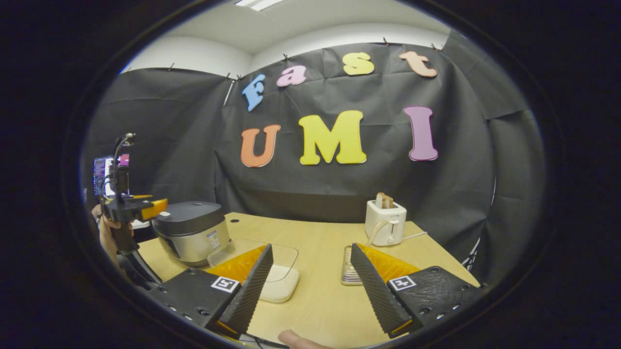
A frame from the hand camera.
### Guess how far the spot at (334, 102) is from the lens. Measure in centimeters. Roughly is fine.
~76 centimeters

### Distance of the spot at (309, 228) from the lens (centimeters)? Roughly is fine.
~76 centimeters

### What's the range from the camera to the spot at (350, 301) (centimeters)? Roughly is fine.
~26 centimeters

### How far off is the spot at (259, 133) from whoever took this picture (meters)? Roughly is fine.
~0.98 meters

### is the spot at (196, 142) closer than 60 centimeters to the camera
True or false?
false

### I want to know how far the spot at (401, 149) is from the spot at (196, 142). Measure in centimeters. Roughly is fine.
~136 centimeters

